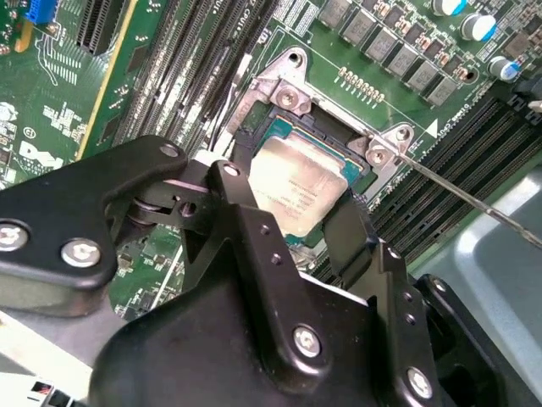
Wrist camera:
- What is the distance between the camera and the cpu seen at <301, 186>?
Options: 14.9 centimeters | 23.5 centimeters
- 14.9 centimeters
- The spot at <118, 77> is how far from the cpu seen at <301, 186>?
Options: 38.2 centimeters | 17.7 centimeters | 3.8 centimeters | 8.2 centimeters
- 8.2 centimeters
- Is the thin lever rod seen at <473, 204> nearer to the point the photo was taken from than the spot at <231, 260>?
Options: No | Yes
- No
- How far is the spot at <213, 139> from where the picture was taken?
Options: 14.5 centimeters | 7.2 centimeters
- 14.5 centimeters
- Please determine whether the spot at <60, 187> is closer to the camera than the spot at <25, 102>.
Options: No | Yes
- Yes
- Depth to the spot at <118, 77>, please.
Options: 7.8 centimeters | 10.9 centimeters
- 10.9 centimeters
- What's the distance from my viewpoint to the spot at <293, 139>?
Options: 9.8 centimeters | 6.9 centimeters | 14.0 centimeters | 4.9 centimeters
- 14.0 centimeters
